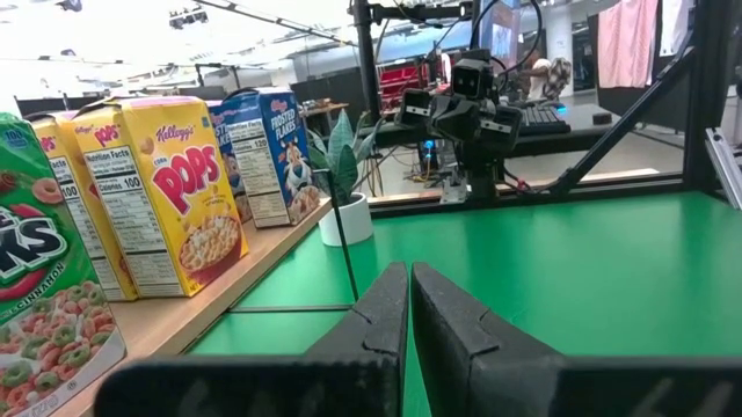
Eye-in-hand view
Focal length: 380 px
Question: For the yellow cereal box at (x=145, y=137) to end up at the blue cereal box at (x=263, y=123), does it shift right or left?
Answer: right

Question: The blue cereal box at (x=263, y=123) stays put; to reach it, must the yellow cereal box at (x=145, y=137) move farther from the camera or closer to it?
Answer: farther

